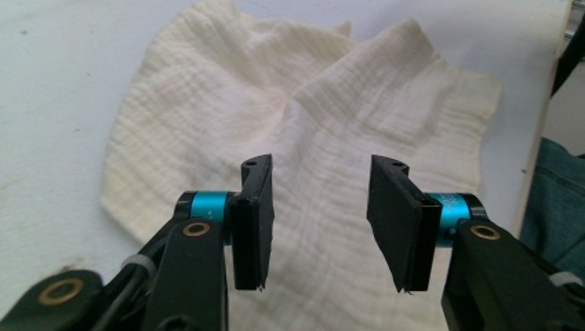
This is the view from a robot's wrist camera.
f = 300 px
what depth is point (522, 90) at 26.5 centimeters
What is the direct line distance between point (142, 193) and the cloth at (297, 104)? 11.1 centimeters
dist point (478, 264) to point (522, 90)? 27.9 centimeters
